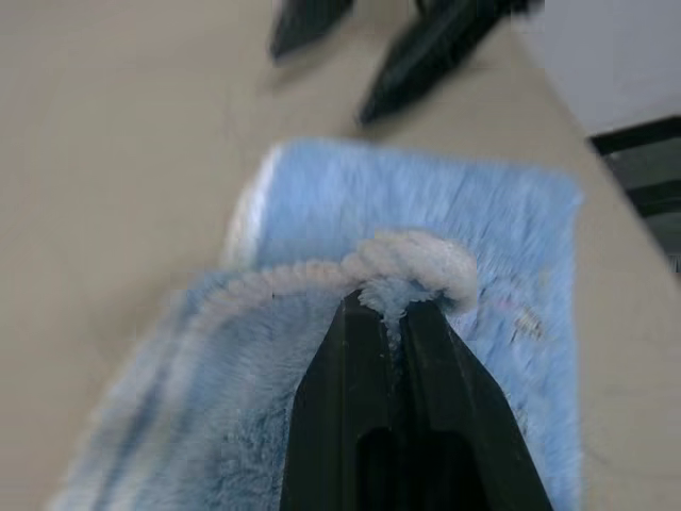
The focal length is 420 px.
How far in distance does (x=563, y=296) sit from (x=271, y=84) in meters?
0.177

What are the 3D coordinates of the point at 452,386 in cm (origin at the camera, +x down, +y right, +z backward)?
(2.1, 1.8, -6.6)

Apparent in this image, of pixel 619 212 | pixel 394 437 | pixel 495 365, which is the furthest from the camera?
pixel 619 212

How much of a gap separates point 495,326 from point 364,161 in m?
0.073

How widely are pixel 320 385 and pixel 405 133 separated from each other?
138mm

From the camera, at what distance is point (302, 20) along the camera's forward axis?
0.198 meters

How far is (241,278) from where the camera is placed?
12.2 centimetres

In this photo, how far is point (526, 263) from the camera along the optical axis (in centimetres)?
12.2

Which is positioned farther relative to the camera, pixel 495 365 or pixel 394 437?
pixel 495 365

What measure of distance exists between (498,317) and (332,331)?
0.049 metres

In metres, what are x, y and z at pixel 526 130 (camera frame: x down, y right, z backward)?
(-0.052, 0.076, -0.171)

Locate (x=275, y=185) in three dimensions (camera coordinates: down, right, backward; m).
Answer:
(-0.025, -0.023, -0.147)

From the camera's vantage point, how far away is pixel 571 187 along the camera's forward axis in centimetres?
14.2

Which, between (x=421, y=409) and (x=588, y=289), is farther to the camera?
(x=588, y=289)

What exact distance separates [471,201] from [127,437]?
4.66 inches

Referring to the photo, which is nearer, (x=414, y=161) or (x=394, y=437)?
(x=394, y=437)

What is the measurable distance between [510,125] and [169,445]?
0.550 ft

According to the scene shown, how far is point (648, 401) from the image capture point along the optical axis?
0.115 m

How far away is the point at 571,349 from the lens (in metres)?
0.117

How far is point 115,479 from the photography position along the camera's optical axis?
10.2cm

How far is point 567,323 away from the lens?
119 millimetres

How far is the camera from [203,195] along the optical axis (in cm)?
19.5

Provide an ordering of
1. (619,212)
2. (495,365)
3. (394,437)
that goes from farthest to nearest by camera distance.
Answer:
1. (619,212)
2. (495,365)
3. (394,437)
